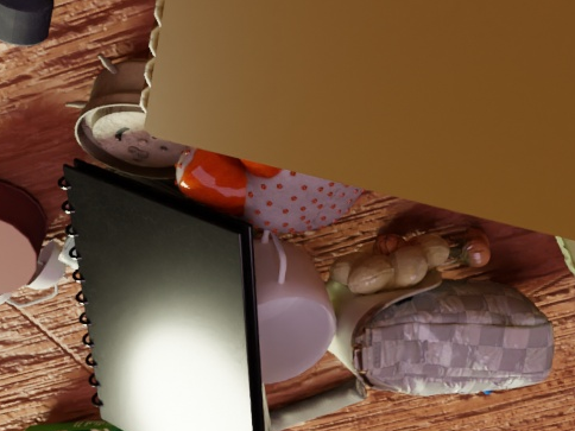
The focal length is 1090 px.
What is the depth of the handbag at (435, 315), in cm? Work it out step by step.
Edge pixels: (329, 345), (554, 345)
Real size ≈ 17.3 cm
Size in the image = 554 − 329 = 225 px
Depth = focal length × real size ÷ size in the image = 1090 × 17.3 ÷ 225 = 83.8 cm
